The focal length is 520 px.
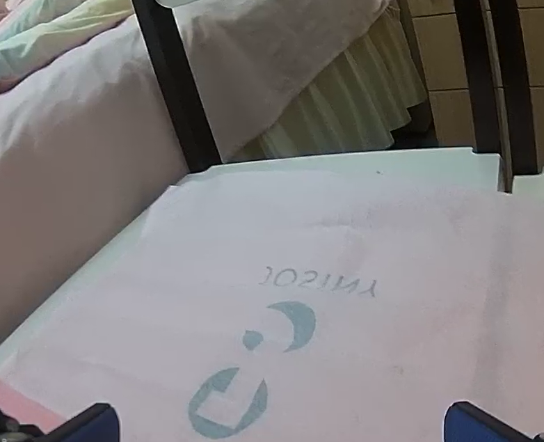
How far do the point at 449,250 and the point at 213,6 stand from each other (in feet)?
1.723

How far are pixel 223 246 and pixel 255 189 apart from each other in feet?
0.298

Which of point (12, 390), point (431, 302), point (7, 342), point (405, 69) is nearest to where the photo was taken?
point (431, 302)

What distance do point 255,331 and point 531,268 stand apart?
17.6 centimetres

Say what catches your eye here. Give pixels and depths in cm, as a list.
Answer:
- chair seat (337, 170): 47.9 cm
- shopping bag (344, 305): 31.4 cm

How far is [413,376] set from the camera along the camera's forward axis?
248mm

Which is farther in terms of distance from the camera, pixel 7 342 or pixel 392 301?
pixel 7 342

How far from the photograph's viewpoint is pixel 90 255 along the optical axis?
501 mm

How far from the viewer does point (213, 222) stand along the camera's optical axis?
0.469 m

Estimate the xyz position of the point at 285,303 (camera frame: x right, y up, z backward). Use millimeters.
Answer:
(9, -53, -334)

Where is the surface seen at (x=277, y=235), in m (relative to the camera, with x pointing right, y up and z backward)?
(0.005, -0.011, -0.412)

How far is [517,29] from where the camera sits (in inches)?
13.37

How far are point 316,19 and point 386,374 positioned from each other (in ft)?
2.413

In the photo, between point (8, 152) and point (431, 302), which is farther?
point (8, 152)

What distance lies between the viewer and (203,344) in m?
0.325

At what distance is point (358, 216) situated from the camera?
39.9 centimetres

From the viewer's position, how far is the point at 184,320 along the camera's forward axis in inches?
13.95

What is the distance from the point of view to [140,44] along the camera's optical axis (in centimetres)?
59.5
